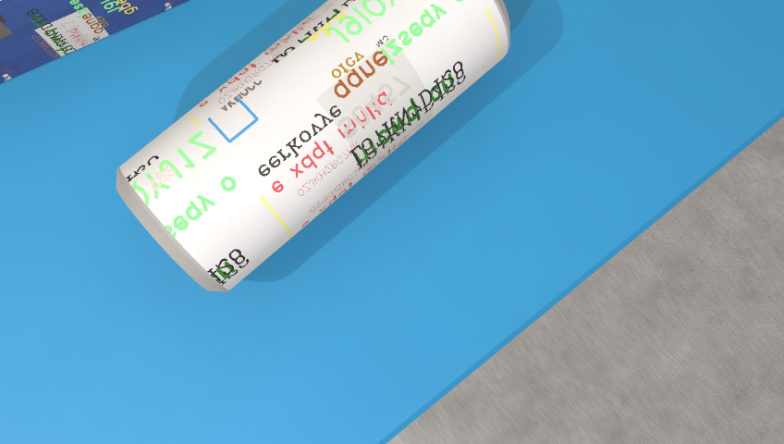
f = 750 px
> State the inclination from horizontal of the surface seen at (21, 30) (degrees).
90 degrees
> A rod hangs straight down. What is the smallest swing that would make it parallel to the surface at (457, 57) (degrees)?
36 degrees
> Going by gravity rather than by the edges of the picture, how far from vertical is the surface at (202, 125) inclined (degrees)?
64 degrees
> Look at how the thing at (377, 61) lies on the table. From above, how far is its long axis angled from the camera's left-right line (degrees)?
42 degrees
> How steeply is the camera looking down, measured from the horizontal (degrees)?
77 degrees
